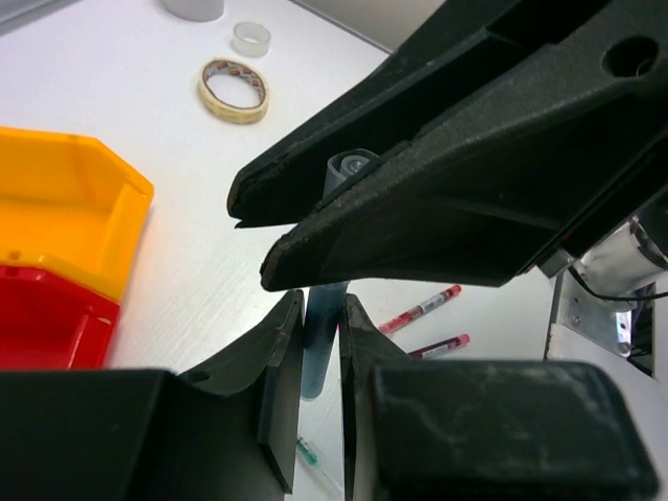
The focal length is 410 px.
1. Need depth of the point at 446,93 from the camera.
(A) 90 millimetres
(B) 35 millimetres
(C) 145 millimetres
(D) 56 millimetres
(A)
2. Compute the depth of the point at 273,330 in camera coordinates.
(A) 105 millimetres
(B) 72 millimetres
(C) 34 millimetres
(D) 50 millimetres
(A)
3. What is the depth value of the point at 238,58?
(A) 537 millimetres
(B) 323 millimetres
(A)
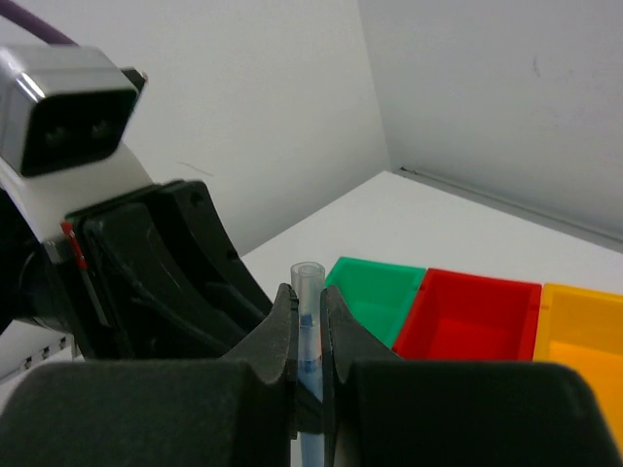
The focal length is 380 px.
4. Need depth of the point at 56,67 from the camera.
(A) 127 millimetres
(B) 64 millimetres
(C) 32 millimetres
(A)
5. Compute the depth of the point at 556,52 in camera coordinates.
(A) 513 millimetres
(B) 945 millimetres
(A)
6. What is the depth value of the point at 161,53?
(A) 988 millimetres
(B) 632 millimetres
(B)
